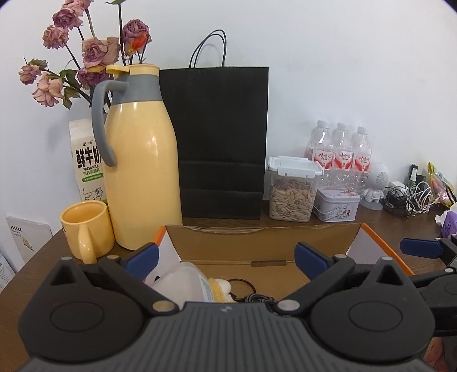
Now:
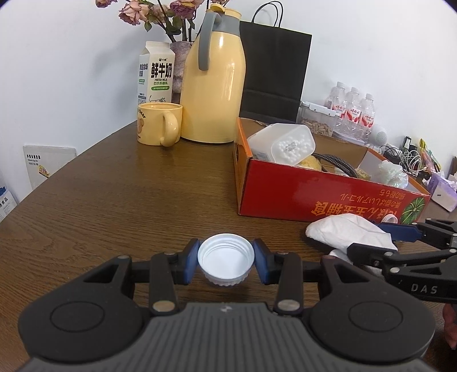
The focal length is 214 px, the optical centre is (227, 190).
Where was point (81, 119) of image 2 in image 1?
[47, 197]
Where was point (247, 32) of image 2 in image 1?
[184, 82]
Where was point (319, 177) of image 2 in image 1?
out of view
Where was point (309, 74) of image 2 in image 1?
[279, 117]
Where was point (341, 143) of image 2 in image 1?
[321, 229]
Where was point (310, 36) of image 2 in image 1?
[266, 68]
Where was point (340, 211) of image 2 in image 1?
out of view
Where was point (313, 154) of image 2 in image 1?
hidden
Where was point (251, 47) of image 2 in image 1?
[191, 103]
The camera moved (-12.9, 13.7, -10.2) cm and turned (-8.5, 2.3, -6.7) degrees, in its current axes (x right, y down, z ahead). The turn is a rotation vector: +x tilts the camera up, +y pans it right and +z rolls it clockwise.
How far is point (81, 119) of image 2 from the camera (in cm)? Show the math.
Same point in image 1: (47, 197)
Lens distortion: too large to triangulate
Estimated depth ≈ 66.8 cm
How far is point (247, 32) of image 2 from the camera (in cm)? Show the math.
Same point in image 1: (184, 82)
Lens distortion: too large to triangulate
Estimated depth ≈ 45.9 cm
